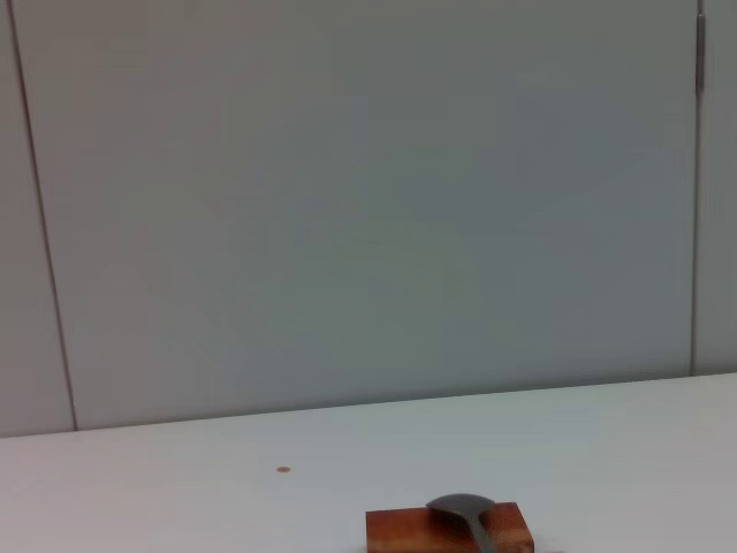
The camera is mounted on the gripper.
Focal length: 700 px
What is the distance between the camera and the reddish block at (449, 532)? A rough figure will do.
10 inches
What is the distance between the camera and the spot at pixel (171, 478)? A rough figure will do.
14 inches
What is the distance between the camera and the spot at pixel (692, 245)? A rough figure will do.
18 inches
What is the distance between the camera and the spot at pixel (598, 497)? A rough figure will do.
12 inches
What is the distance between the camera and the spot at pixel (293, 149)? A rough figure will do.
16 inches
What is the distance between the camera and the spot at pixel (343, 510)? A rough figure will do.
13 inches
